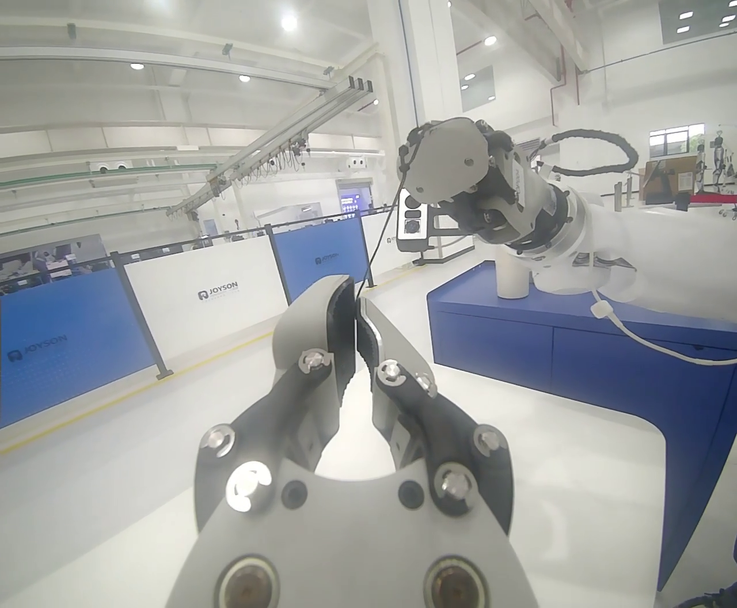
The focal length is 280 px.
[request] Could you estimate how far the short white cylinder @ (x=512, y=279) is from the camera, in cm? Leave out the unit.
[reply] 66.9
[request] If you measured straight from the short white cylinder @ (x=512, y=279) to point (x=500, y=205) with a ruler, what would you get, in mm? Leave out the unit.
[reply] 549
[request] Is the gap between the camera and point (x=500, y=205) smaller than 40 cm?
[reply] yes
